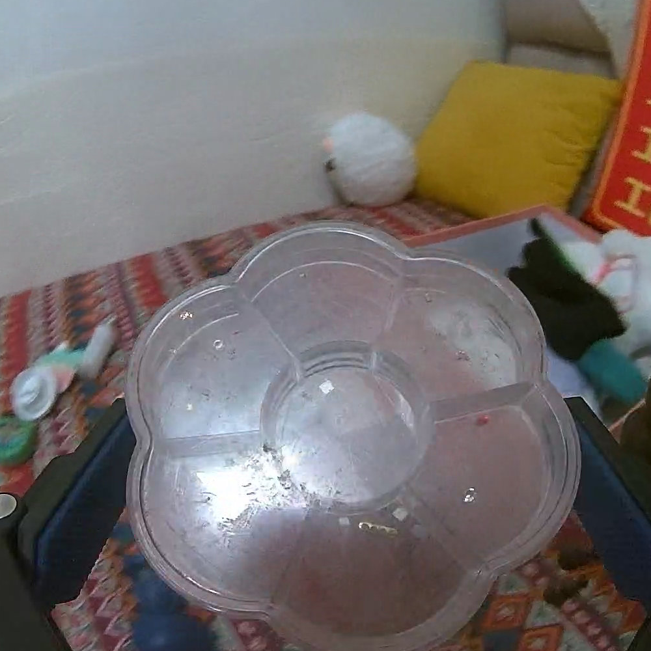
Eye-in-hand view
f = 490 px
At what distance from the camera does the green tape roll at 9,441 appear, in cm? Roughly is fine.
37 centimeters.
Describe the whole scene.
A clear plastic tray with petal-shaped compartments around a round centre fills the middle of the view, with a few tiny bits inside it and dark gripper fingers at either side. Below and behind it is a red patterned cloth with assorted small items on the left and a shallow box of soft-looking things on the right. A fluffy white ball-like toy and a yellow cushion sit at the back near a pale wall.
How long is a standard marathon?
About 42.2 kilometres
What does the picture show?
A clear, flower-shaped plastic tray with several compartments is held between dark gripper fingers above a colourful patterned cloth.
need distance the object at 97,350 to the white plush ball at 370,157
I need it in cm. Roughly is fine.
Close to 56 centimeters.
